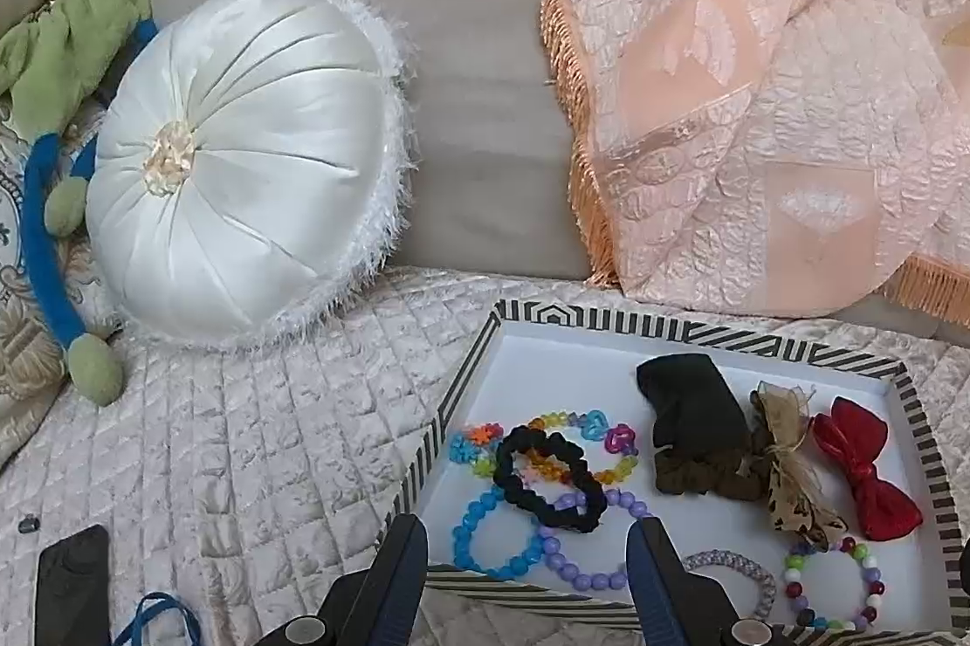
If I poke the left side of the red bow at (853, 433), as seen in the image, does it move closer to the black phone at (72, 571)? No
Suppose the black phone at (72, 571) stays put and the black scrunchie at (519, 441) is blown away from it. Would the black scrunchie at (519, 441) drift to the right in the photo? Yes
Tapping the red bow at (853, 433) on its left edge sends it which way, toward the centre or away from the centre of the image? Away from the centre
